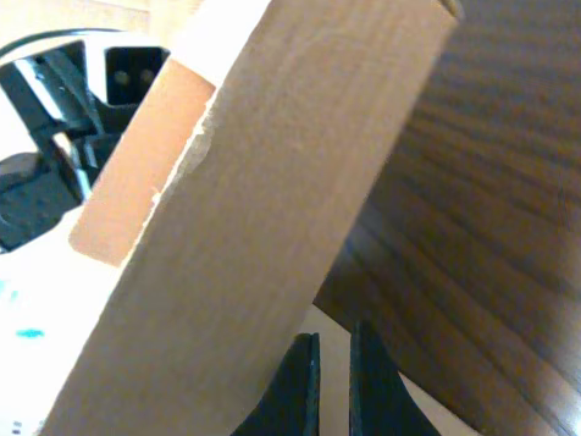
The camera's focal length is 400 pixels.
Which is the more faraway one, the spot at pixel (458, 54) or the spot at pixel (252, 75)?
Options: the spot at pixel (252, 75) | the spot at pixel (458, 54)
the spot at pixel (458, 54)
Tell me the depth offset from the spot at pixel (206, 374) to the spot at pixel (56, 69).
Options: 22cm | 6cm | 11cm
22cm
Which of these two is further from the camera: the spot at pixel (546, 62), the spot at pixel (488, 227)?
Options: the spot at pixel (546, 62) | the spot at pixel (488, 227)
the spot at pixel (488, 227)
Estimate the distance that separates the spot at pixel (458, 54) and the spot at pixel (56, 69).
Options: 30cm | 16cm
30cm
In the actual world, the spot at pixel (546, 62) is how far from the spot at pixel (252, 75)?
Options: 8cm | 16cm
8cm
